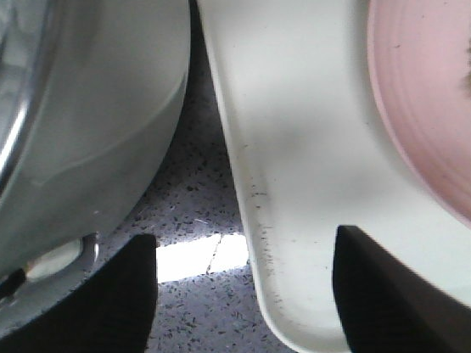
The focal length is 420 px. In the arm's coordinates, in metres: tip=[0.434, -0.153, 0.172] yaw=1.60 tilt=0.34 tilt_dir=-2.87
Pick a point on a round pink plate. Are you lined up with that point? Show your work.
Round pink plate: pixel (453, 142)
Where the gripper would land: (254, 204)
Offset right in the picture ≈ 0.097 m
Offset up in the picture ≈ 0.032 m
Picture right, in the arm's axes = (cos(yaw), sin(yaw)) = (cos(1.60), sin(1.60)) = (-0.029, 1.000)
Picture up, in the arm's axes = (-sin(yaw), cos(yaw)) = (-1.000, -0.029)
Move = offset right * picture right + offset up * picture up = 0.097 * (-0.029, 1.000) + 0.032 * (-1.000, -0.029) = (-0.035, 0.096) m
Target = tip + move = (0.434, -0.153) + (-0.035, 0.096) = (0.399, -0.057) m
Distance to move = sqrt((-0.035)^2 + 0.096^2) = 0.102 m
Lined up (within 0.02 m)? 0.102 >= 0.02, so no
